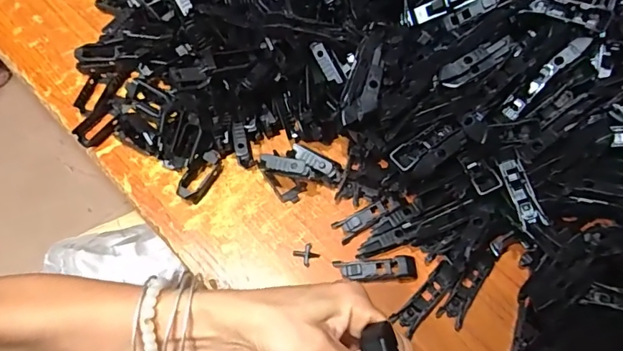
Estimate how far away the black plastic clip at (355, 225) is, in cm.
40.3
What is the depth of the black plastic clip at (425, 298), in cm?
37.5
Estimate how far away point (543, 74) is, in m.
0.389
